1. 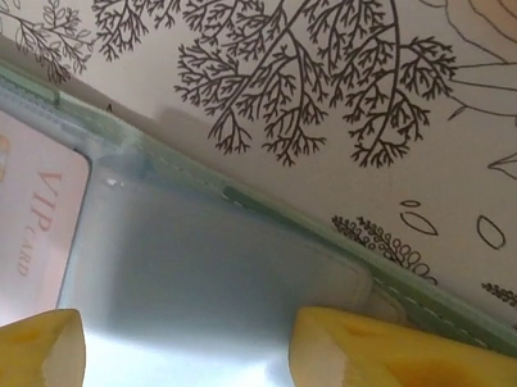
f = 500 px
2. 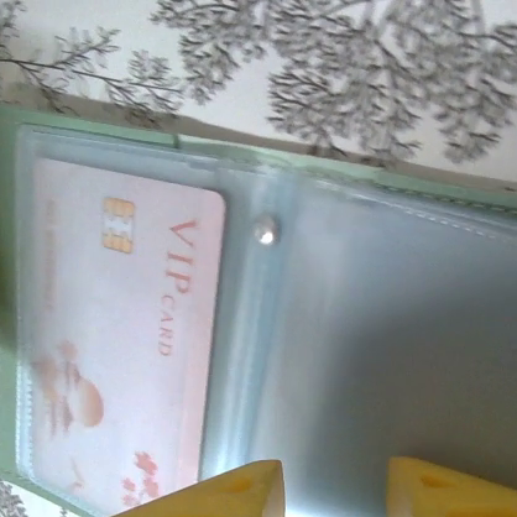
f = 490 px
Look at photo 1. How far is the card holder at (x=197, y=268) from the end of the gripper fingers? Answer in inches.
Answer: About 0.5 inches
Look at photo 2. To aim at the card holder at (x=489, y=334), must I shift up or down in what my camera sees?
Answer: Up
